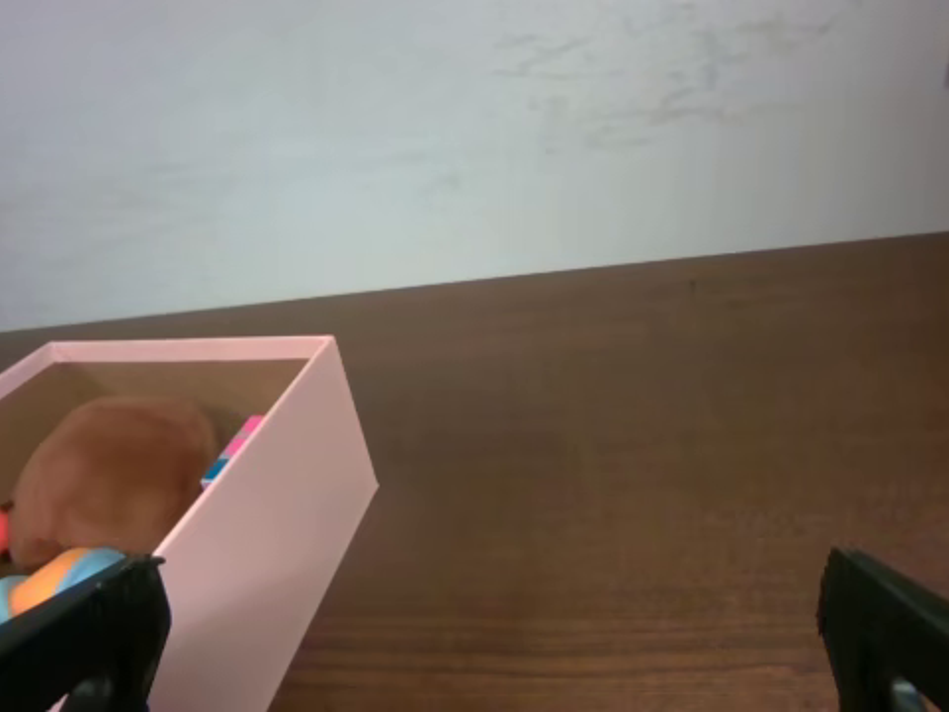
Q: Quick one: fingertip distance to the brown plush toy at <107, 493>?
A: 0.286 m
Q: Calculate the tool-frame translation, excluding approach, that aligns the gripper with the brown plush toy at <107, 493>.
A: 0.182 m left and 0.121 m down
